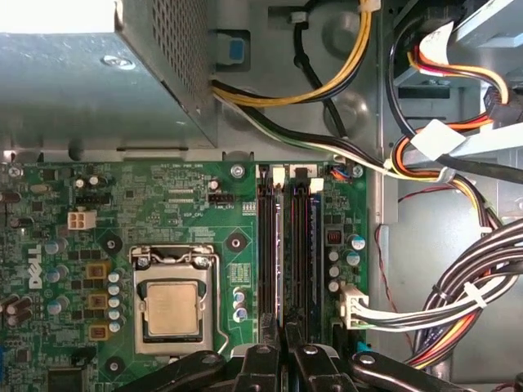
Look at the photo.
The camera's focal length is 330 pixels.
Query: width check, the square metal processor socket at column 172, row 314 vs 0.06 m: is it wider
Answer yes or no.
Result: no
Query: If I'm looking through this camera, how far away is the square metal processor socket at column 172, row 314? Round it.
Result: 19 cm
